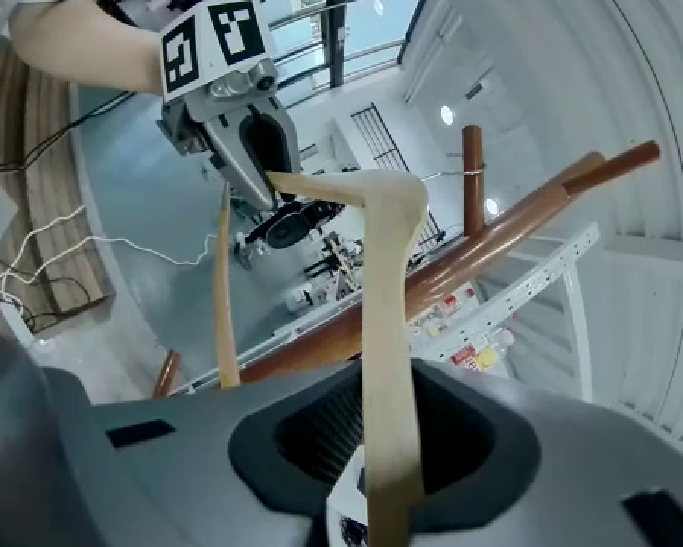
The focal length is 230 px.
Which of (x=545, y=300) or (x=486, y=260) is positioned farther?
(x=545, y=300)

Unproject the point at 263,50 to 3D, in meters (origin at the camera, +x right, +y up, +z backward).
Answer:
(-0.081, 0.193, -0.151)

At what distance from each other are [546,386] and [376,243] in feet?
4.11

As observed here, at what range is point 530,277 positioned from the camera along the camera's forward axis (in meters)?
0.40

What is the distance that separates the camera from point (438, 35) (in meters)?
2.65

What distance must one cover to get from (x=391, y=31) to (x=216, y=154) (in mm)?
5551

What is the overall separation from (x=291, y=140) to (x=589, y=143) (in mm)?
1497

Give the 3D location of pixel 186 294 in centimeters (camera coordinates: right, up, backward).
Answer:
(-114.1, -17.0, -160.6)

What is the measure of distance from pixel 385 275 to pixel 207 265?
7.289 ft

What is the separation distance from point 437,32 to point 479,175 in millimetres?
5255

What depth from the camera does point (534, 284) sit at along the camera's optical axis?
1.302 feet

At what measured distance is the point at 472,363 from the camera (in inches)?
17.87

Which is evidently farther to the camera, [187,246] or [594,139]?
[187,246]

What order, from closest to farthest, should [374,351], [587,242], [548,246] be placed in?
[374,351]
[587,242]
[548,246]

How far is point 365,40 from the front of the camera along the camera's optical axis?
10.281 ft

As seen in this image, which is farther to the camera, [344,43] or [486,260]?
[344,43]

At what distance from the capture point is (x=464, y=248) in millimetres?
165

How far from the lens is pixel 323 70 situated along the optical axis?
357.8 cm

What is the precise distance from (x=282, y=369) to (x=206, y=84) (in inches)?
9.62

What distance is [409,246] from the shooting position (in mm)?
121

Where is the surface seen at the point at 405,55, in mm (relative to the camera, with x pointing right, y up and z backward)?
(1241, 5028, -3762)

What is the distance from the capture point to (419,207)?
0.424ft

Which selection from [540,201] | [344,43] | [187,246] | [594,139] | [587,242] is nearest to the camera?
[540,201]
